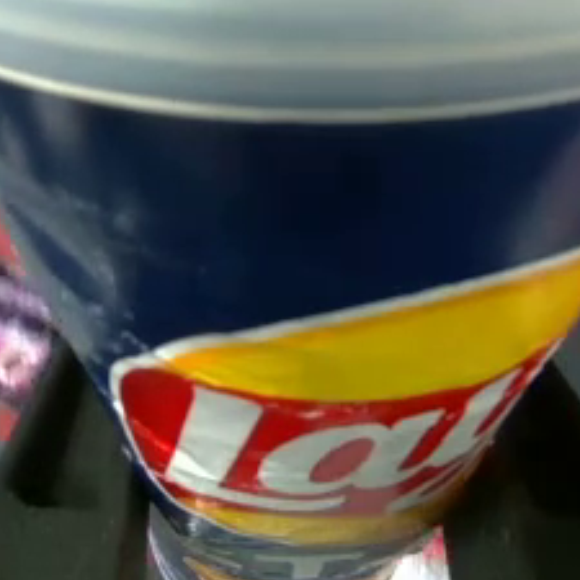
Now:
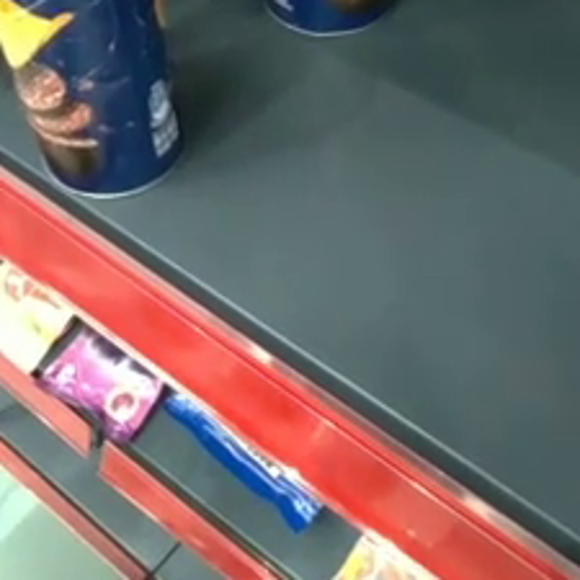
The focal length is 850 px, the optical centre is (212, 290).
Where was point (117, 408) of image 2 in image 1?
[8, 372]
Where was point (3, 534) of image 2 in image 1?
out of view
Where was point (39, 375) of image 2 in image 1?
out of view
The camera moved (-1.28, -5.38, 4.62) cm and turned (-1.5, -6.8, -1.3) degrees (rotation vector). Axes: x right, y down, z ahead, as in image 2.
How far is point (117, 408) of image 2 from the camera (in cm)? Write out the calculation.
Match in image 1: (8, 372)
Lens distortion: small
Corrected for the turn = (8, 372) rotated by (1.5, 6.8, 1.3) degrees = (111, 345)
Disparity in y = 345 - 408 = -63 px
Pixels from centre = 345 - 290 = 55 px
Depth = (focal length * move down - pixels from centre * move ahead) / disparity = (850 * (-5.38) - 55 * 4.62) / (-63) = (-4573 - 254.1) / (-63) = -4827.1 / (-63) = 76.6 cm
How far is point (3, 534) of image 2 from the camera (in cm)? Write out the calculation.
Match in image 1: out of view, so can't triangulate
Depth ≈ 123.4 cm
